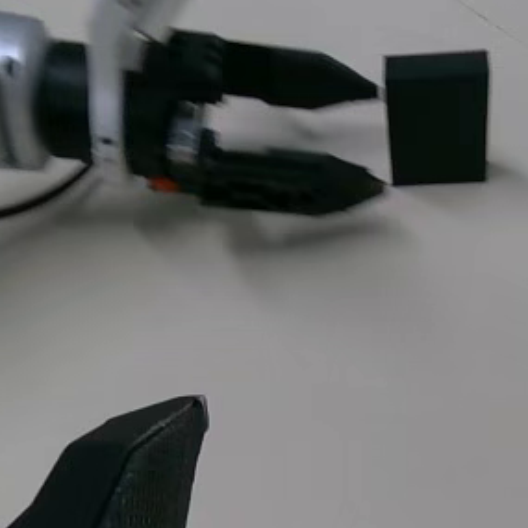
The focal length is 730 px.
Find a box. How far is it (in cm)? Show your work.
Location: (436, 119)
Edges: (435, 54), (442, 181)
Apparent span = sqrt((442 - 435)^2 + (181 - 54)^2) = 127 px
True span: about 5.4 cm
Depth = focal length * true span / apparent span = 730 * 5.4 / 127 = 31.0 cm
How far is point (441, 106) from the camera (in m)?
0.307
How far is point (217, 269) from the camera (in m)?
0.305
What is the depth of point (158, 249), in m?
0.318
